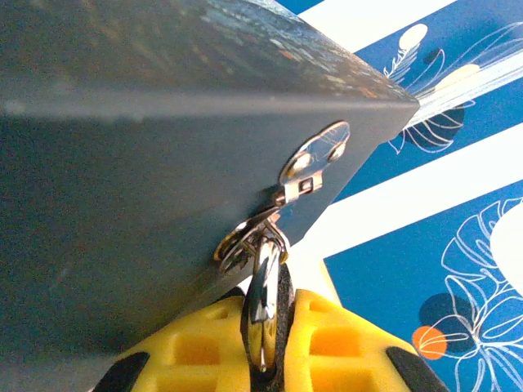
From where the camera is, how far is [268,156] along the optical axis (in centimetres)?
6.3

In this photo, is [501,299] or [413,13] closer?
[413,13]

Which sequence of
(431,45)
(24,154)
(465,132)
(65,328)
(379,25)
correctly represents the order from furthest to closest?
(465,132)
(431,45)
(379,25)
(65,328)
(24,154)

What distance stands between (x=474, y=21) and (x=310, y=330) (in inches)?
27.03

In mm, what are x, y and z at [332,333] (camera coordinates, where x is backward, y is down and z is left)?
(-72, 31, -16)

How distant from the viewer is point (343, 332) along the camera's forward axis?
71mm

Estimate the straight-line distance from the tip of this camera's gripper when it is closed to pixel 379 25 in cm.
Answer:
51.8

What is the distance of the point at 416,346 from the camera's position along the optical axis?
629 millimetres

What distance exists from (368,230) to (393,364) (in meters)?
0.703

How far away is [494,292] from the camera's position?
2.036 feet

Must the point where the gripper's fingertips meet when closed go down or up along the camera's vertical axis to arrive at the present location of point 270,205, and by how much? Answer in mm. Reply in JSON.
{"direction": "up", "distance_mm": 32}

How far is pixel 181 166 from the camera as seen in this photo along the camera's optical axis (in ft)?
0.157

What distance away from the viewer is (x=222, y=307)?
0.275 ft

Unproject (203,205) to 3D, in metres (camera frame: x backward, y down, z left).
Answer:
(-0.060, 0.002, 0.011)

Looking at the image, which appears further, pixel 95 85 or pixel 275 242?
pixel 275 242

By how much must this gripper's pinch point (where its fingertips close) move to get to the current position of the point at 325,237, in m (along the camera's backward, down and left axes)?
(-0.655, 0.066, -0.146)

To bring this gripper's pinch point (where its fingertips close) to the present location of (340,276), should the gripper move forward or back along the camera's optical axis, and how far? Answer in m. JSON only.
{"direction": "forward", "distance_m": 0.619}

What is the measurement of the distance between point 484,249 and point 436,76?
0.374m

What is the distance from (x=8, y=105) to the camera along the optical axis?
0.094 feet

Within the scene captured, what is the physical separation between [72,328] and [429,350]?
2.377 feet

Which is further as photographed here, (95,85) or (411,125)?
(411,125)

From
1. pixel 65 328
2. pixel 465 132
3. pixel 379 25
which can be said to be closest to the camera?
pixel 65 328

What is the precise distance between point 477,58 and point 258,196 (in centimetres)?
80.1

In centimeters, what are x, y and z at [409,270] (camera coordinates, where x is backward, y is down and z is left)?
(-67.5, 16.2, -31.0)

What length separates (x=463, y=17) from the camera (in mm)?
536

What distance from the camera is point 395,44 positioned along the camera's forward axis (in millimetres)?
537

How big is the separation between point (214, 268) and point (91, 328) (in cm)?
3.2
